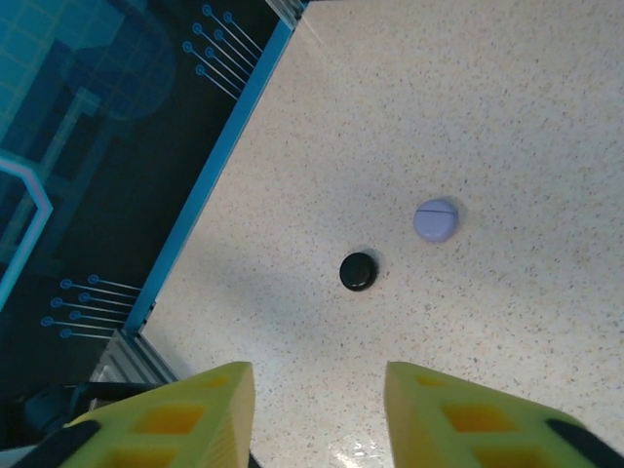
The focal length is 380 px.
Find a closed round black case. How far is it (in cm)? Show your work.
Position in the image: (358, 270)
Edge pixels: (358, 252), (358, 291)
Size in pixels = 291 − 252 = 39 px
Physical size ≈ 4.8 cm
Distance from the camera = focal length × physical size / size in pixels = 380 × 4.8 / 39 = 46.8 cm
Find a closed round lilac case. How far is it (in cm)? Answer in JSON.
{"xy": [436, 219], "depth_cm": 43.2}
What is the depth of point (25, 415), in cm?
21.1
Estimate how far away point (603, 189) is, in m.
0.367
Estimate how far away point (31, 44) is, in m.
0.519
